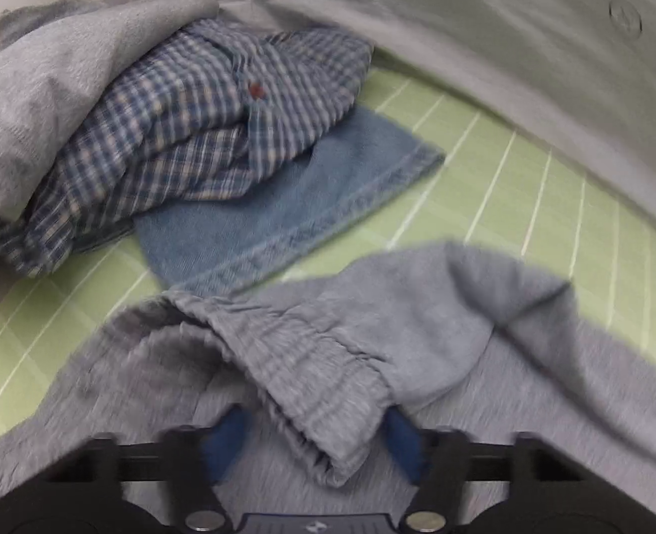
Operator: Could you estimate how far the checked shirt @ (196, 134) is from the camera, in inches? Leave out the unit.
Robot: 8
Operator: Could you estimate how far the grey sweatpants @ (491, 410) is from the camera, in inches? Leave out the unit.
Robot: 6
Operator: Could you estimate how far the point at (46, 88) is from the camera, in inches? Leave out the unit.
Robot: 5
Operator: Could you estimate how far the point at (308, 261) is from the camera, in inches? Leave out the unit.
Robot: 8
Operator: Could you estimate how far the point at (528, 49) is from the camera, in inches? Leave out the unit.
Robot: 10
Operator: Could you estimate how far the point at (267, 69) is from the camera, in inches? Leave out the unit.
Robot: 10
